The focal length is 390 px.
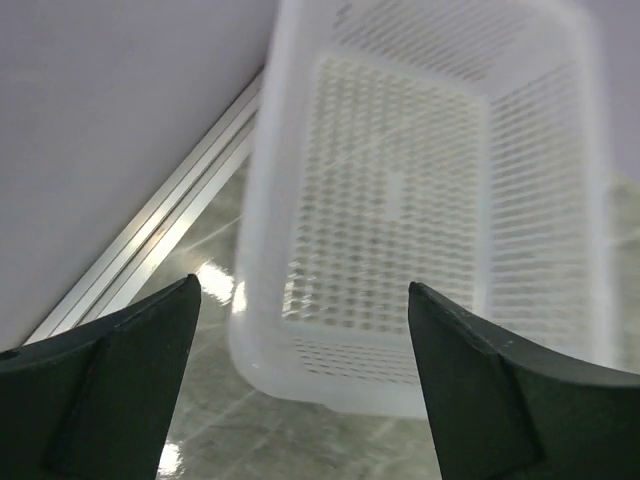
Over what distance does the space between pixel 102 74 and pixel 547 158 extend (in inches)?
13.83

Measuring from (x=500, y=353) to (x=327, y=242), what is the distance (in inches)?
10.64

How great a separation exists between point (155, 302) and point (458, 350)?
0.277 ft

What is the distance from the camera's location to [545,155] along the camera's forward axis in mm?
352

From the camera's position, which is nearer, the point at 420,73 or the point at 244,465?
the point at 244,465

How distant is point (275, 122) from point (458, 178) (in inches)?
8.87

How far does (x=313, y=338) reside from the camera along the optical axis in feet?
1.074

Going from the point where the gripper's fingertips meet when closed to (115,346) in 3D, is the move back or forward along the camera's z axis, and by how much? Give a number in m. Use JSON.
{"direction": "back", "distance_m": 0.060}

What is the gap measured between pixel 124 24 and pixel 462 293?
331 millimetres

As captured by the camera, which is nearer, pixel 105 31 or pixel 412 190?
pixel 105 31

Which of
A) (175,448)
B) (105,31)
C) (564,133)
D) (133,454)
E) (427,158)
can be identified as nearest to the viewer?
(133,454)

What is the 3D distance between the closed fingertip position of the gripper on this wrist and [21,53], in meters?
0.147

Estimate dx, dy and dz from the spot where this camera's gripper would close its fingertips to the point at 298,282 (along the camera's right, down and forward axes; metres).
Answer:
(-0.011, 0.016, 0.184)

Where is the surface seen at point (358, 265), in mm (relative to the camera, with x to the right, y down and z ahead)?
(36, 20, 350)

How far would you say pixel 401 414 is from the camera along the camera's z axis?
0.234m

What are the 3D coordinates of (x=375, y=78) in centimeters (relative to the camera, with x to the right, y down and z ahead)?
(5.8, -16.7, 39.7)

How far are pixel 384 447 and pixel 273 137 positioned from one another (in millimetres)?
262

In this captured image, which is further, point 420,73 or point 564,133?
point 420,73

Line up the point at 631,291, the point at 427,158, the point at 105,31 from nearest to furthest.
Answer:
1. the point at 105,31
2. the point at 427,158
3. the point at 631,291

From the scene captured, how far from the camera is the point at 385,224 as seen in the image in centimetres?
36.4

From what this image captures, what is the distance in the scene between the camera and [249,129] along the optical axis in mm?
357

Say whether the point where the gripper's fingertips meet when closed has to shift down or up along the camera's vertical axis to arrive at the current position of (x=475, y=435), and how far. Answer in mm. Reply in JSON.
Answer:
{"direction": "down", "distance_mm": 25}

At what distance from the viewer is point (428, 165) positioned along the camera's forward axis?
0.389 meters

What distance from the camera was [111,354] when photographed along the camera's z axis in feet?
0.285

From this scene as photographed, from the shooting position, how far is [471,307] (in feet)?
1.206

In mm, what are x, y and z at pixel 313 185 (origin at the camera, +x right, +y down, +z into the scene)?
(-5, -52, 355)

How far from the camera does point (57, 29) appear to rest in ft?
0.536
